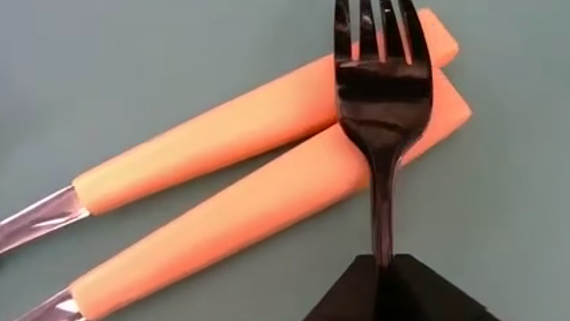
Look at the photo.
From the lens, the spot at pixel <169, 37> is about 13.9 cm away.
The dark brown-black fork near <377, 99> appears at a camera distance of 11.0 cm.
Depth comparison of the spot at pixel <74, 57> and the spot at pixel <38, 246>: the farther is the spot at pixel <74, 57>.
Measured from the camera, the spot at pixel <132, 84> is 13.3 cm away.
The spot at pixel <37, 296> is at a depth of 11.0 cm.
By my estimate, the spot at pixel <150, 123> is 12.8 cm from the camera.
The spot at pixel <119, 46> appears at a camera distance of 13.8 cm.
